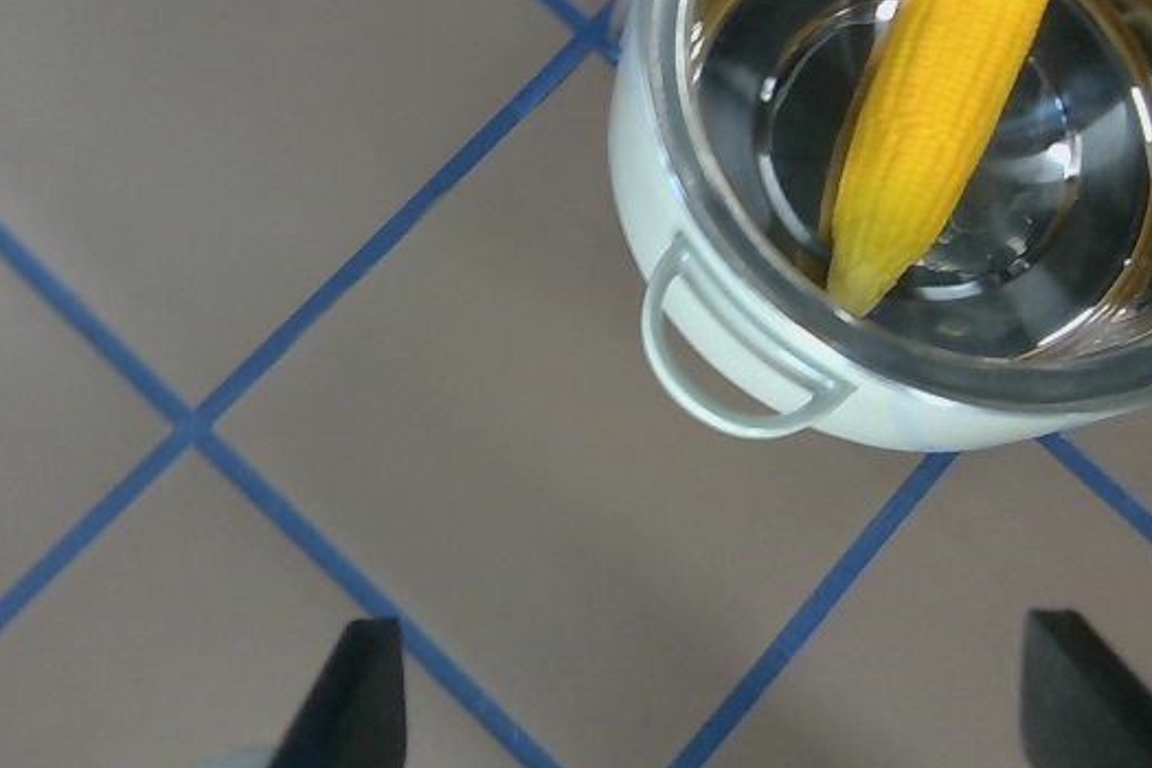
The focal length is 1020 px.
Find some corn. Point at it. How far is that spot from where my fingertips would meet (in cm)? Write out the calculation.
Where the fingertips would meet: at (703, 637), depth ~ 16.0 cm
Corn: at (949, 62), depth ~ 37.1 cm
Ahead = object depth - fingertip depth = 37.1 - 16.0 = 21.1 cm
Right of the fingertips ~ 10.5 cm
Down from the fingertips ~ -13.4 cm
Distance = sqrt(ahead**2 + right**2 + down**2) = sqrt(21.1**2 + 10.5**2 + (-13.4)**2) = 27.1 cm
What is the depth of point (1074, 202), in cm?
40.9
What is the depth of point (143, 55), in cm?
45.3
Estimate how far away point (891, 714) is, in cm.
41.0
